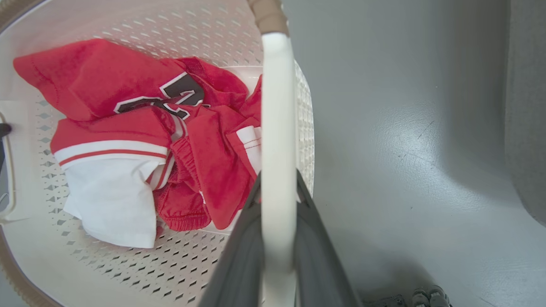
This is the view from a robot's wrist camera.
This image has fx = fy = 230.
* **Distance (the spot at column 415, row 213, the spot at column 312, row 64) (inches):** 10.1
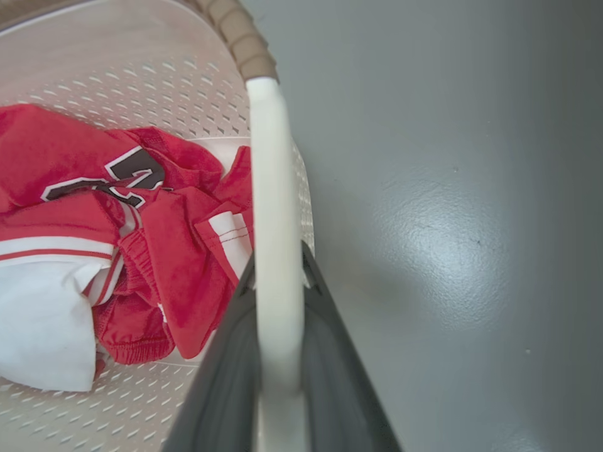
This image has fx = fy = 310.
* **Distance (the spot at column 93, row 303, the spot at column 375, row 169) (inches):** 8.6
